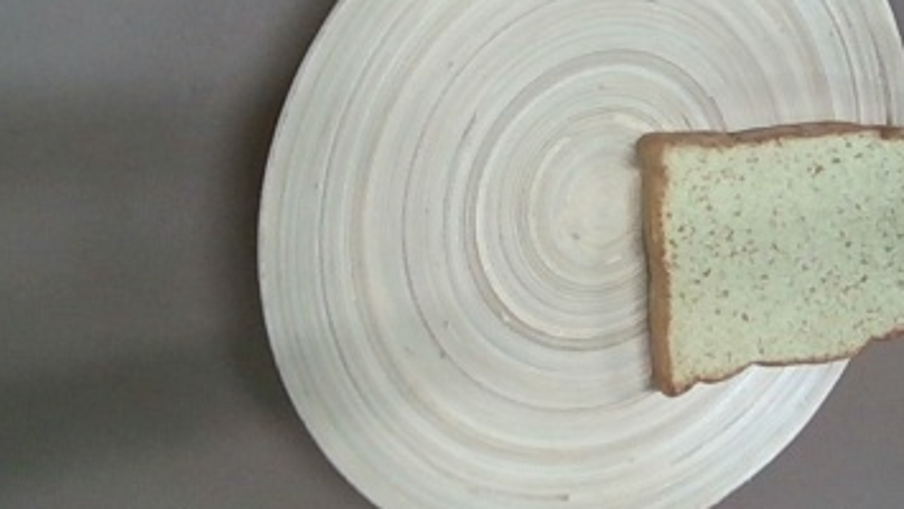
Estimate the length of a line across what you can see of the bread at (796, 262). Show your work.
Physical size: about 11.0 cm
Opposite edges: (787, 127), (803, 363)
Size in pixels = sqrt((803 - 787)^2 + (363 - 127)^2) = 237 px
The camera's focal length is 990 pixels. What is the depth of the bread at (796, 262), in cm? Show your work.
Depth = focal length * physical size / size in pixels = 990 * 11.0 / 237 = 45.9 cm
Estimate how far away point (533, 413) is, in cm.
42.0
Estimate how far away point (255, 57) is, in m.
0.349
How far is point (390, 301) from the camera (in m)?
0.375
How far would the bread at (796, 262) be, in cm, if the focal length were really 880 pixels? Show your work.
Depth = focal length * physical size / size in pixels = 880 * 11.0 / 237 = 40.8 cm
